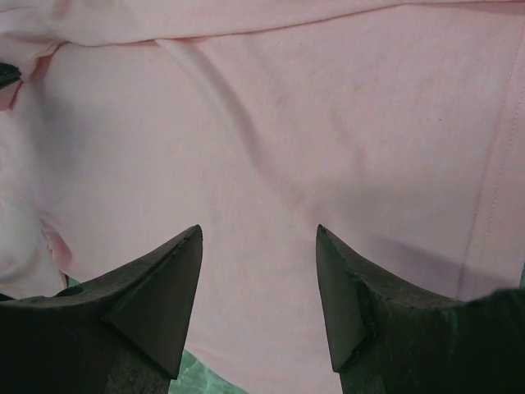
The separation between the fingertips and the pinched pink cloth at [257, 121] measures 9.7 centimetres.
